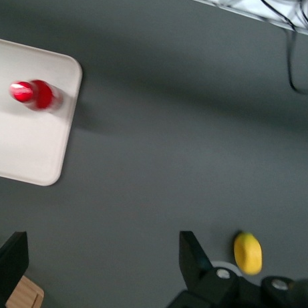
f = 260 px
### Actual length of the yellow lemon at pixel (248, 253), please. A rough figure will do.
approximately 3 inches

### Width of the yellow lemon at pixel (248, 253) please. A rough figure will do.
approximately 2 inches

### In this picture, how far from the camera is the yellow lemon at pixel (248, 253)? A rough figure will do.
approximately 21 inches

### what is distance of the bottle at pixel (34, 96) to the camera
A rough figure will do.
approximately 14 inches

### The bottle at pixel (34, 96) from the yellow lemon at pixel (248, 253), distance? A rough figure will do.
approximately 20 inches

